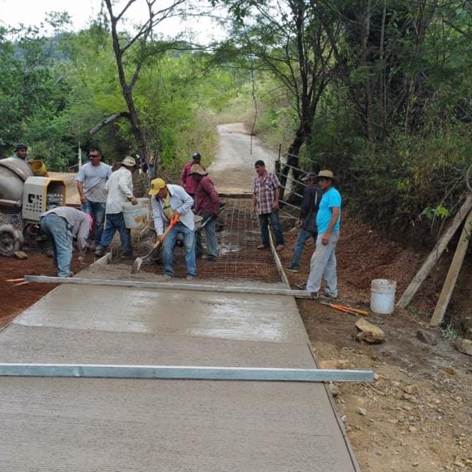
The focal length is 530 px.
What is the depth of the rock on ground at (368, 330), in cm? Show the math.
Edges: (354, 323), (384, 340)
Actual size ≈ 33.5 cm
Apparent size = sqrt((384 - 354)^2 + (340 - 323)^2) = 34 px
Distance = focal length * actual size / apparent size = 530 * 33.5 / 34 = 522.2 cm
